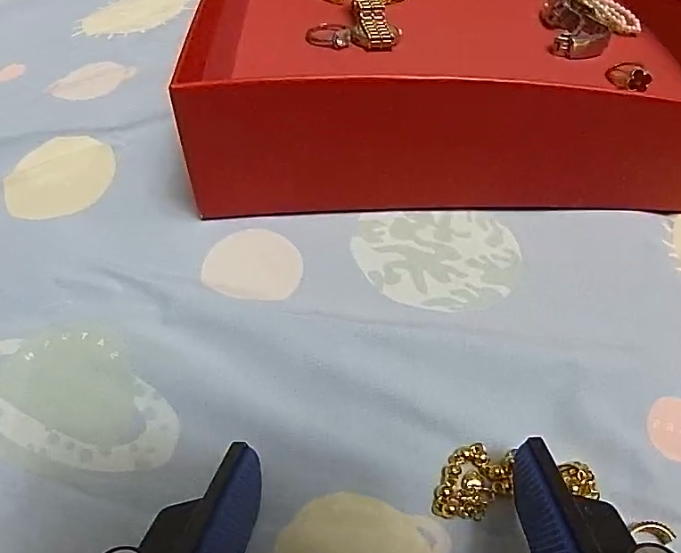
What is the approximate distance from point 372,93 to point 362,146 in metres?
0.018

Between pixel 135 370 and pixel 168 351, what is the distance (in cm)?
1.0

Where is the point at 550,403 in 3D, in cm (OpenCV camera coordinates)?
(5.4, 3.2, 13.2)

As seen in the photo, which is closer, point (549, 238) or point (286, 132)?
point (286, 132)

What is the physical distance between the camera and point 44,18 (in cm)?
27.1

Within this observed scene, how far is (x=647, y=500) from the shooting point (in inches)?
4.50

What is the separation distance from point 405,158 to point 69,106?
151mm

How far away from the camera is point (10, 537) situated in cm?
10.7

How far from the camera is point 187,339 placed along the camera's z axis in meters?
0.142

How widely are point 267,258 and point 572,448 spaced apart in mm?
98

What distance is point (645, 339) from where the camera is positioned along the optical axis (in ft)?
0.473

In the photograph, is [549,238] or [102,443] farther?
[549,238]

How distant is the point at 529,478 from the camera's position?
0.097m

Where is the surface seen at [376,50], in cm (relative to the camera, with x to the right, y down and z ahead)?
(1.5, -10.3, 23.6)

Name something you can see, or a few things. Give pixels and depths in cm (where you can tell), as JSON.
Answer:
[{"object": "gold chain", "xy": [468, 486]}, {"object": "bed", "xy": [299, 344], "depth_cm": 14.3}, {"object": "red box", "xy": [477, 148], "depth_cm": 15.2}]

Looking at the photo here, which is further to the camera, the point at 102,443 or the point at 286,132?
the point at 286,132

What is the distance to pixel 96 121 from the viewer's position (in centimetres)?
20.2

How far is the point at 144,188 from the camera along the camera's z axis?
17.8cm
